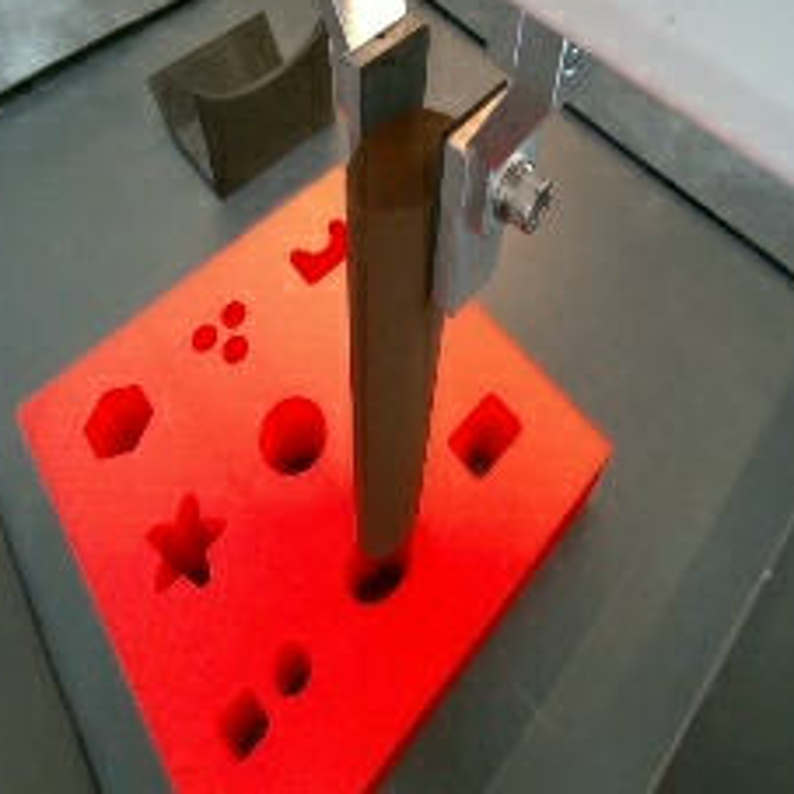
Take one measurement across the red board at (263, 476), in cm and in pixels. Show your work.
Actual size: about 22.8 cm
Opposite edges: (126, 329), (450, 677)
Size in the image = sqrt((450 - 126)^2 + (677 - 329)^2) = 475 px
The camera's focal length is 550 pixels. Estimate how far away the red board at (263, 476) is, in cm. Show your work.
Depth = focal length * actual size / size in the image = 550 * 22.8 / 475 = 26.4 cm
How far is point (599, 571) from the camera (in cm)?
30.4
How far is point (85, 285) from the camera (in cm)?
40.2
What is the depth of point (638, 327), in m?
0.382
